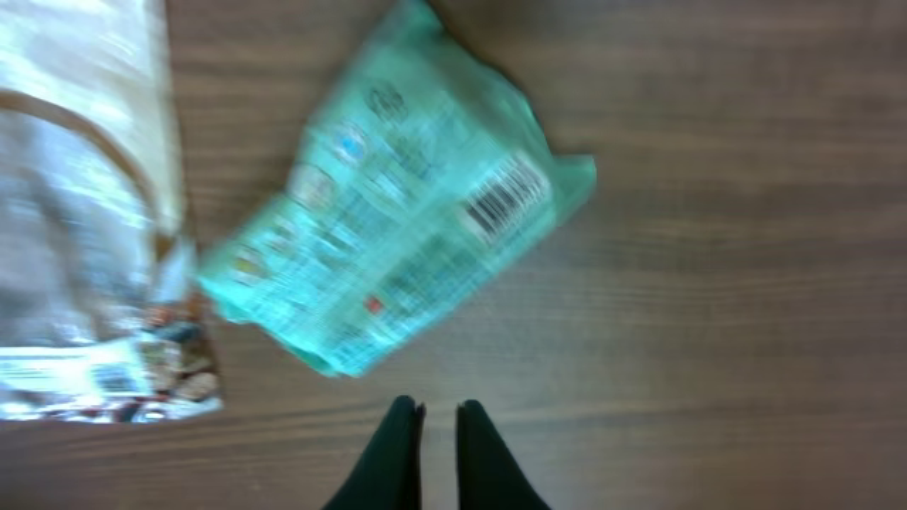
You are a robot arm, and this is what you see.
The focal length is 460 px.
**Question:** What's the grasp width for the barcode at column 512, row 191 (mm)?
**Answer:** 16 mm

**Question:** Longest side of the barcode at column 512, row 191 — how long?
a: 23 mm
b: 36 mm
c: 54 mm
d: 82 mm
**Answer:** a

